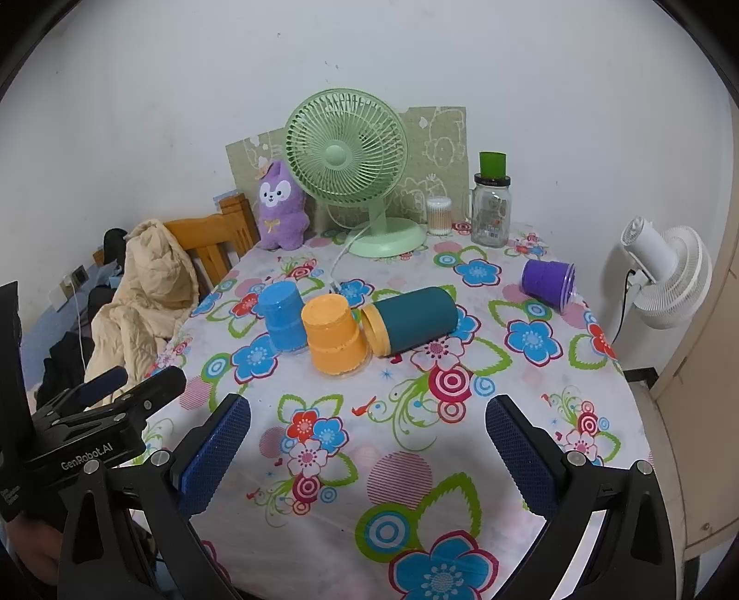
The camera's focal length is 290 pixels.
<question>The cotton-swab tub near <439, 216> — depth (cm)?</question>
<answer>57.0</answer>
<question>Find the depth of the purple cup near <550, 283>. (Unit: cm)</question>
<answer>33.9</answer>
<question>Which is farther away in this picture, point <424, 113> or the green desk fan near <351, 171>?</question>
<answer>point <424, 113></answer>
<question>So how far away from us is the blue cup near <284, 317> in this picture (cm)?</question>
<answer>34.0</answer>
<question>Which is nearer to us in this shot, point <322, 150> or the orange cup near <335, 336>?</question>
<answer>orange cup near <335, 336></answer>
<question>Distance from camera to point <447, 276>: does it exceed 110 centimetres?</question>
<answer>no</answer>
